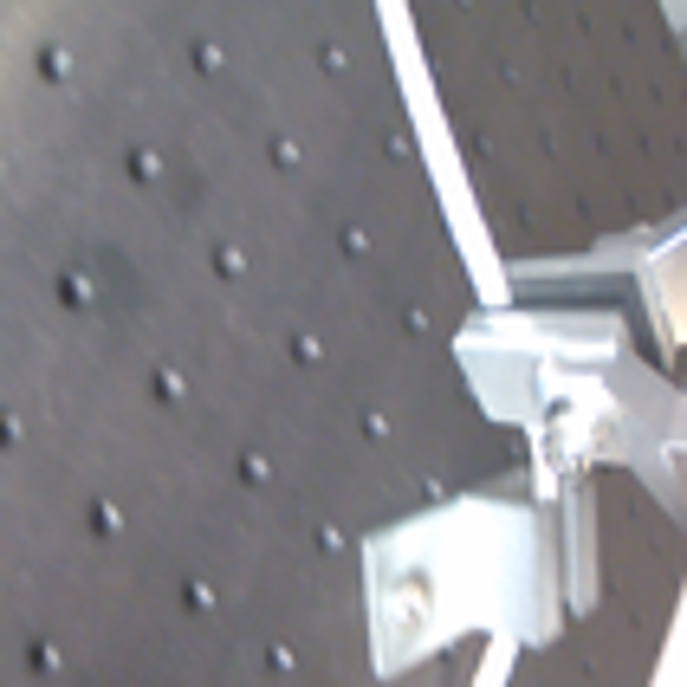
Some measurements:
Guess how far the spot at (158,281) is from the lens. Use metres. approx. 0.140 m
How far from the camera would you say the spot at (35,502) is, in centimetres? approx. 12.4 cm
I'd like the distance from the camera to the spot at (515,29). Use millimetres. approx. 212 mm
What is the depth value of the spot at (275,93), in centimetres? approx. 15.8 cm
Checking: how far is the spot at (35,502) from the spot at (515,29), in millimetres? approx. 179 mm
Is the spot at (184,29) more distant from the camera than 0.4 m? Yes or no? no
